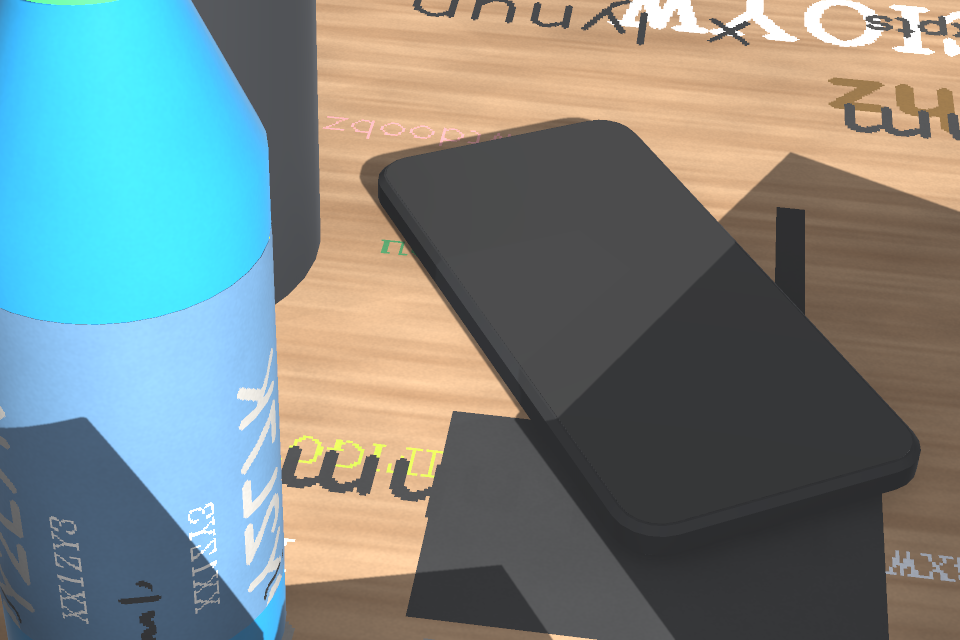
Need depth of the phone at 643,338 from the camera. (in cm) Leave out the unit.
42.7
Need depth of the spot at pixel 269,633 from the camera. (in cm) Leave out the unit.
35.3
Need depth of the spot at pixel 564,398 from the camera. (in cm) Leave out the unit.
40.9
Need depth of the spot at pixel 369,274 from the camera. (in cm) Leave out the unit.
45.7
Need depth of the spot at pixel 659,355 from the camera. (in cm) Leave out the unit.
42.2
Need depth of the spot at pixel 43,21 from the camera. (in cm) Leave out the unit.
27.4
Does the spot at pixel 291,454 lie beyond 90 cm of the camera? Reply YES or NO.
NO
